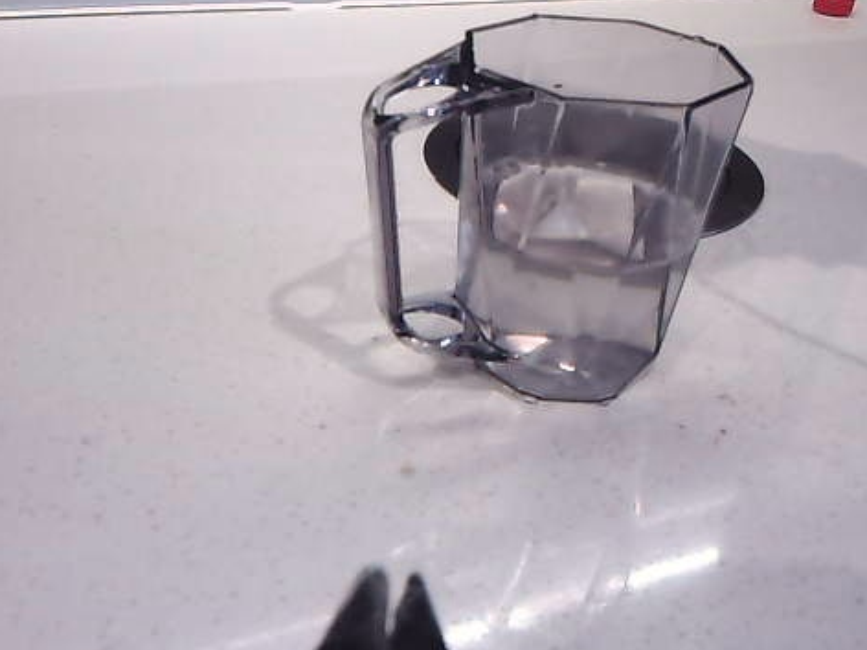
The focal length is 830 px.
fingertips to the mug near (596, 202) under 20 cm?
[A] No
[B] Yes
[B] Yes
